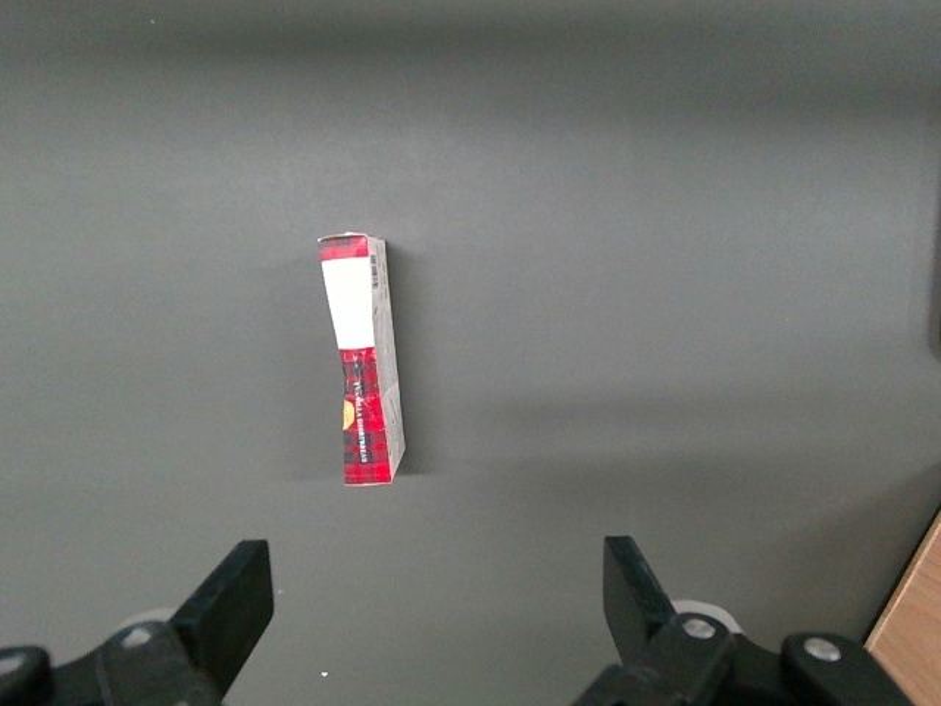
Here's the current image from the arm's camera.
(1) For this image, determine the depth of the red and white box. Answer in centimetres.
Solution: 44.5 centimeters
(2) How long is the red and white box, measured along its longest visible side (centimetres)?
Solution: 21.0 centimeters
